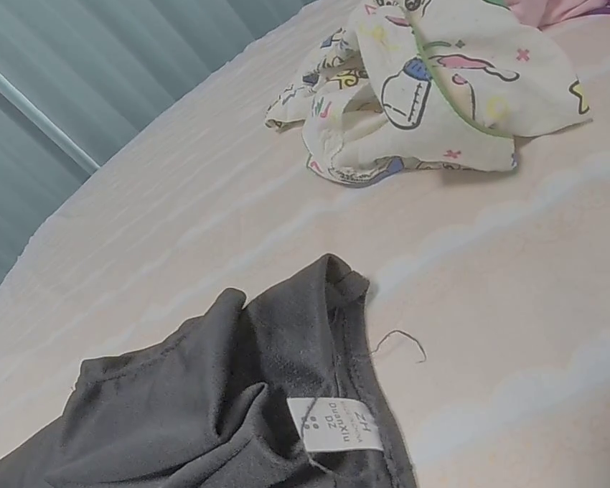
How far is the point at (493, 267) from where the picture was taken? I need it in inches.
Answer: Depth: 5.8 inches.
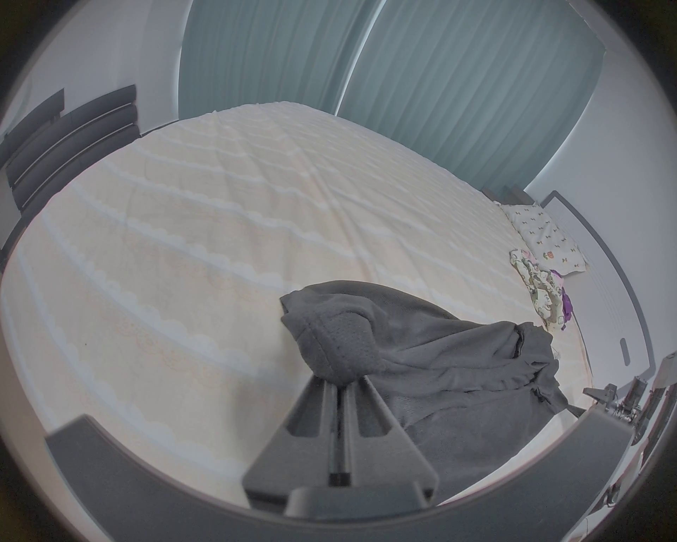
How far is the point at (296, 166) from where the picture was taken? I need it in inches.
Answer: Depth: 12.4 inches.
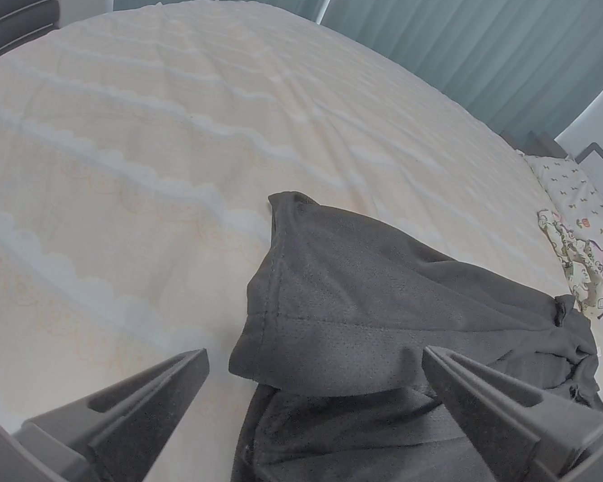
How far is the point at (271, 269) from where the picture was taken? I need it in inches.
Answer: Depth: 4.7 inches.
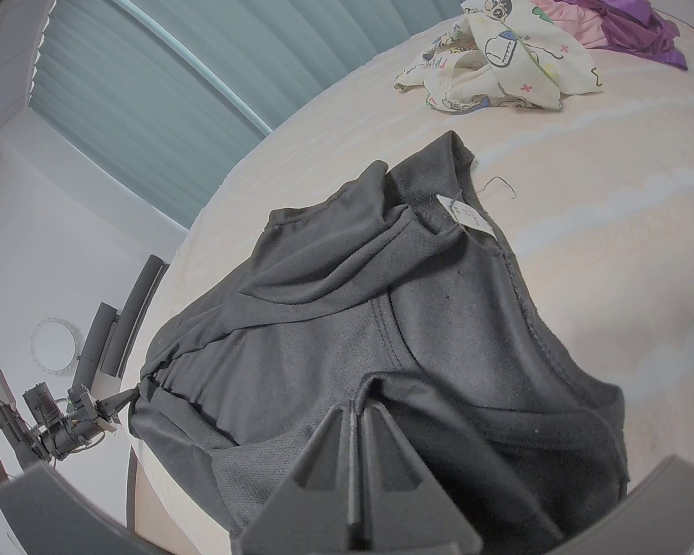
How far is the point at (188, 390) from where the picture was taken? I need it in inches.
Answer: Depth: 7.8 inches.
